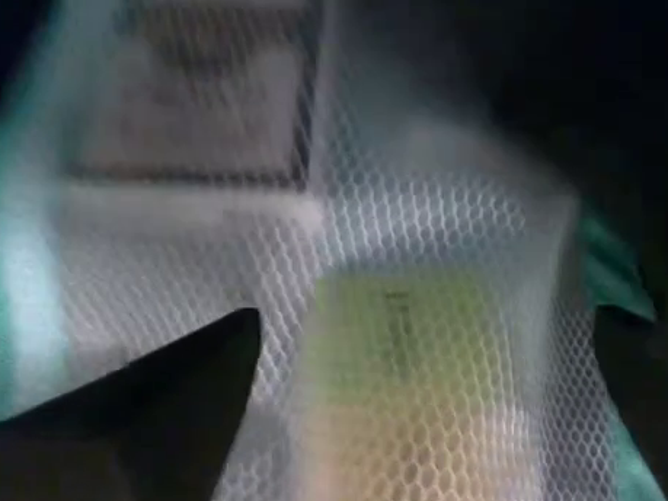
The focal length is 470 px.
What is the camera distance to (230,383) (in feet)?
0.30

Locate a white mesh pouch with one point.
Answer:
(400,277)

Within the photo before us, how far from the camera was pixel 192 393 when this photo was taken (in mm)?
79

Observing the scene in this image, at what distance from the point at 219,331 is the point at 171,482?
1.07 inches

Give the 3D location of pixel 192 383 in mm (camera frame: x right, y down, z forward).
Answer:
(-23, 21, 79)

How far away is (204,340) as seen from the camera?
8.8cm

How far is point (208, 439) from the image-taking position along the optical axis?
8.5 centimetres

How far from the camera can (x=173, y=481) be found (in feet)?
0.24

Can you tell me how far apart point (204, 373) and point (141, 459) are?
18mm

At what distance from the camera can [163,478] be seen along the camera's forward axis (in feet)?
0.24

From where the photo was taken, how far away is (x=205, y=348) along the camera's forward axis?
3.37 inches

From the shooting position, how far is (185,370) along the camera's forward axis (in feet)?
0.26

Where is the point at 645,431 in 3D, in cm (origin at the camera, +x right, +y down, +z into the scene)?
(5.9, 3.4, 8.2)
